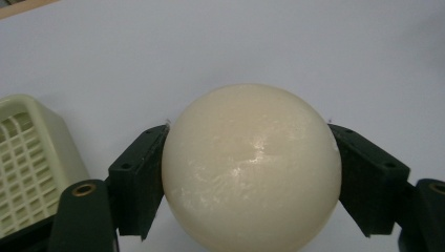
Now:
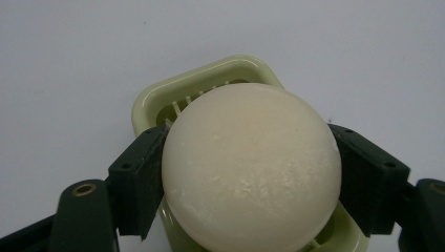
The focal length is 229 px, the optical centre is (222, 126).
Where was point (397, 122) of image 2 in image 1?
[162, 121]
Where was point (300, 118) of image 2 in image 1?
moved
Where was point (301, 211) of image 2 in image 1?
moved
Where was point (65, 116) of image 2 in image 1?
out of view
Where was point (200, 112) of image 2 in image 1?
moved
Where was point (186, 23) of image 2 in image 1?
[10, 72]
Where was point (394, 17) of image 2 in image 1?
[181, 39]
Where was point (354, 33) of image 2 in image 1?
[147, 57]
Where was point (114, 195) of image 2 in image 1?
on the gripper
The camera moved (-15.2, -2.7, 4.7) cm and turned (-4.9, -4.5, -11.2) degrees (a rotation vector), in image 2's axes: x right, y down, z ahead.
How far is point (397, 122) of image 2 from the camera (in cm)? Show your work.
Same point in image 1: (162, 121)
Lens distortion: small
With the camera's turn undone = (162, 121) rotated by (4.9, 4.5, 11.2) degrees = (184, 92)
Parallax in x = 184 - 397 = -213 px
Pixels from centre = 184 - 222 = -38 px
Depth = (focal length * move right - pixels from centre * move ahead) / parallax = (229 * (-15.2) - (-38) * 4.7) / (-213) = (-3480.8 - (-178.6)) / (-213) = -3302.2 / (-213) = 15.5 cm
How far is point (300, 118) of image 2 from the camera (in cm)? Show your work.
Same point in image 1: it moved, so can't triangulate
Depth by eye ~ 7.9 cm
